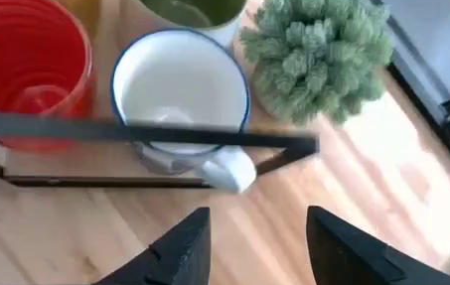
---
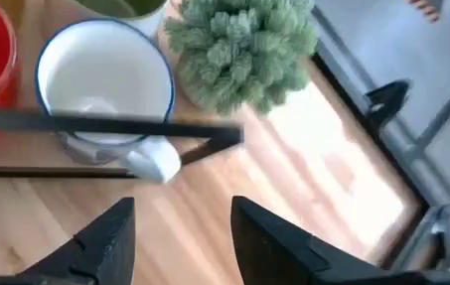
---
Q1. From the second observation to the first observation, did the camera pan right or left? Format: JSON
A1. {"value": "left"}

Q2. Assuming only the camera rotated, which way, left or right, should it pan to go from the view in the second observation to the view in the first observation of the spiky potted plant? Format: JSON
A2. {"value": "left"}

